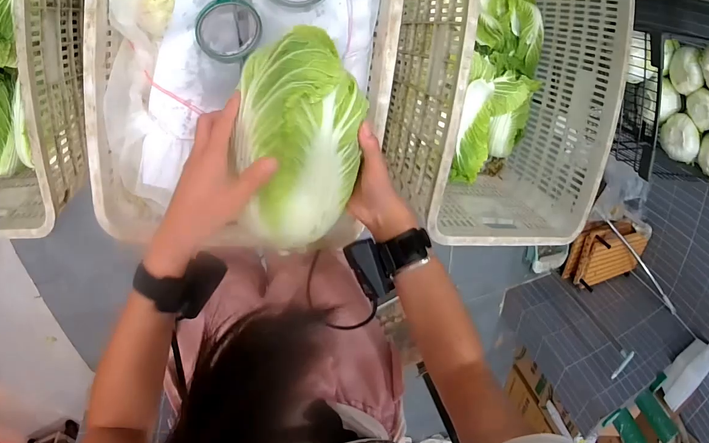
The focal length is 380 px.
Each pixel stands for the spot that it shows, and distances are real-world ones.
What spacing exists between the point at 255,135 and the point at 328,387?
0.298 metres

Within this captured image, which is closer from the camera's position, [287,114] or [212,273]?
[287,114]

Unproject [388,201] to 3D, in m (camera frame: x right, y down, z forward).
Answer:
(0.038, -0.022, 0.421)

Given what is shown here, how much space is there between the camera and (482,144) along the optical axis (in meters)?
0.916

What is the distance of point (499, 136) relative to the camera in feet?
2.948

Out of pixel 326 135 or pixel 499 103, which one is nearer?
pixel 326 135

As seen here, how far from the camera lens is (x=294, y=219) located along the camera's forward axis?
0.378m

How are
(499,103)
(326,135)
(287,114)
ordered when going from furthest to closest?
1. (499,103)
2. (326,135)
3. (287,114)

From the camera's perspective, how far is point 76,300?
1.389 meters

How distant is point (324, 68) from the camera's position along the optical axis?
0.319m

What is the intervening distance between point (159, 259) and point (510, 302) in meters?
2.064

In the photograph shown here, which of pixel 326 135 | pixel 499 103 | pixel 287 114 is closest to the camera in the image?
pixel 287 114

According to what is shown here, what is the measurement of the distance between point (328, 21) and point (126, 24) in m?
0.270

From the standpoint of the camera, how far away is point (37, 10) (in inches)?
13.66

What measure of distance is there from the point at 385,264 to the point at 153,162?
0.354 m

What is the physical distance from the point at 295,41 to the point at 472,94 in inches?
25.44

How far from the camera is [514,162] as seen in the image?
3.250 ft

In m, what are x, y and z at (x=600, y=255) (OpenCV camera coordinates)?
(1.297, 0.176, 1.639)

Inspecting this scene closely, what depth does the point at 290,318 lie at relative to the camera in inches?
8.59

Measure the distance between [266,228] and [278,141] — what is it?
9.7 cm

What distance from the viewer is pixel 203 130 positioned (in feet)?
1.101

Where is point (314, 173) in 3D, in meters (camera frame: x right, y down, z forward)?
(-0.038, -0.046, 0.358)
